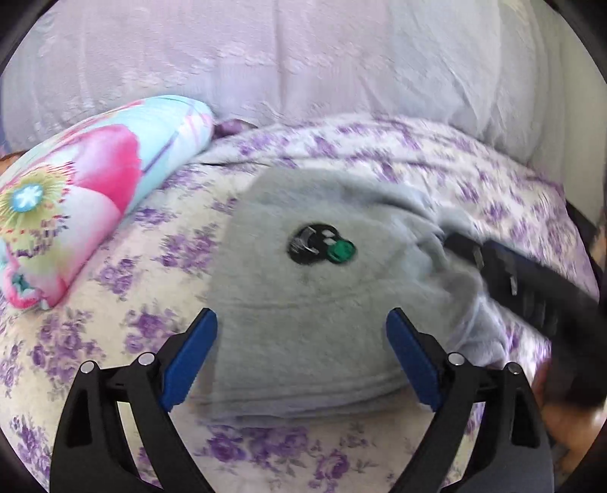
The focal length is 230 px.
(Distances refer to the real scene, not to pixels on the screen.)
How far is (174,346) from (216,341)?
3.6cm

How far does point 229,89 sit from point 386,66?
0.300m

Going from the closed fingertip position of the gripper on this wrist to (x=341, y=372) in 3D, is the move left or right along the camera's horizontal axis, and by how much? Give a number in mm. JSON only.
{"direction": "right", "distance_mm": 21}

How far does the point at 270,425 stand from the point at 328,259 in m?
0.112

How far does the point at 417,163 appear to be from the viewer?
331mm

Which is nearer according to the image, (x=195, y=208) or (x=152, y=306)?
(x=152, y=306)

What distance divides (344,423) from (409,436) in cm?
4.6

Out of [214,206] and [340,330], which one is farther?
[214,206]

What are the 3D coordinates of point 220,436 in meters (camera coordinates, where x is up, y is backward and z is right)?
(-0.106, -0.095, -0.046)

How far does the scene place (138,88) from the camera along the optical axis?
1.022 ft

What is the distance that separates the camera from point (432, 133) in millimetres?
350

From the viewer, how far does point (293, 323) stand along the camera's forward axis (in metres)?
0.125

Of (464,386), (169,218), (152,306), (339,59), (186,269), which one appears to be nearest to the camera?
(464,386)

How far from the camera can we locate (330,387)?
10.2 cm

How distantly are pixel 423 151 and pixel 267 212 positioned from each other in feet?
1.036

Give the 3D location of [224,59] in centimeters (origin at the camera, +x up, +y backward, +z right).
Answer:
(36.0, -31.5, -14.5)

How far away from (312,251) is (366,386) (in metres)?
0.094

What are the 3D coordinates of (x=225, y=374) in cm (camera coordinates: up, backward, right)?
(-6.1, -9.8, -3.7)

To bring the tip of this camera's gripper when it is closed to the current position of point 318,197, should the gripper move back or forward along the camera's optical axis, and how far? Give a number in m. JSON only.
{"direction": "forward", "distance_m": 0.066}

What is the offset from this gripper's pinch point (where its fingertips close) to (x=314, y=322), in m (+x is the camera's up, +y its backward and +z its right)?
(-0.006, 0.004, 0.008)

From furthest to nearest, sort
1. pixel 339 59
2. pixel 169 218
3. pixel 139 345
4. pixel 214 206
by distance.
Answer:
pixel 339 59 > pixel 214 206 > pixel 169 218 > pixel 139 345

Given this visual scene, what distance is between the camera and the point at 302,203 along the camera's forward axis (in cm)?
19.3

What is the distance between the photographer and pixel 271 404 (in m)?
0.092

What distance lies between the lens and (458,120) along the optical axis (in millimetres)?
349

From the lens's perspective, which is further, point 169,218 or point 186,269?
point 169,218

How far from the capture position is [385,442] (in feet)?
0.323

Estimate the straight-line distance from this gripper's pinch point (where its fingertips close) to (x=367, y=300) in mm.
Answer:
40
